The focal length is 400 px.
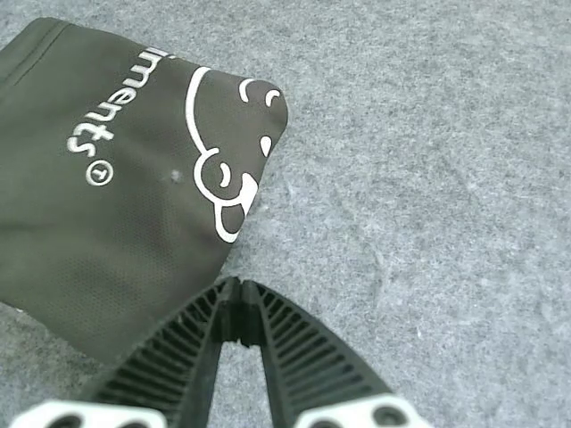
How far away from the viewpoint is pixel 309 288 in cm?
20.0

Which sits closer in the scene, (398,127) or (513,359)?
(513,359)

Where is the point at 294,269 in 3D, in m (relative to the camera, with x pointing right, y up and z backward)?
(0.001, -0.028, -0.203)

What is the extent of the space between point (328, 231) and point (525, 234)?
3.91 inches

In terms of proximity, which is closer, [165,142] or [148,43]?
[165,142]

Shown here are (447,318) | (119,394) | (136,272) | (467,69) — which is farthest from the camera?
(467,69)

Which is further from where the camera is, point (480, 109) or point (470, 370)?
point (480, 109)

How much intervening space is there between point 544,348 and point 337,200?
0.119 meters

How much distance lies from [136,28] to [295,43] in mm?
98

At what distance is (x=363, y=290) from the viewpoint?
0.199 metres

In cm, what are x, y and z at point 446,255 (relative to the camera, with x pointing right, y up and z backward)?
(7.8, -2.1, -20.3)

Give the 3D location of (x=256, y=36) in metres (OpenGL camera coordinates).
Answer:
(-0.022, 0.109, -0.248)

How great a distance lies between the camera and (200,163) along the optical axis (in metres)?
0.168

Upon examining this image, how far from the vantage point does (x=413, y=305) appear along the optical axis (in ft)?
0.642

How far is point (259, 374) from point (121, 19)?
0.740 feet

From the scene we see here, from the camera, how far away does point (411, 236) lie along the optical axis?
0.206 metres

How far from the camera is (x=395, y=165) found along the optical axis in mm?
220

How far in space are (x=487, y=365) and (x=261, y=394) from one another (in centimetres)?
10.5

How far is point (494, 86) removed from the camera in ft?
0.763

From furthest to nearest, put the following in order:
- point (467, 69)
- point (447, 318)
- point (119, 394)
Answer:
point (467, 69), point (447, 318), point (119, 394)

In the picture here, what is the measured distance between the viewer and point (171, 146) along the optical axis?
17.0 cm

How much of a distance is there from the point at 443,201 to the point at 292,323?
0.137 meters

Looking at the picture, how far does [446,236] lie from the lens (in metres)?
0.206
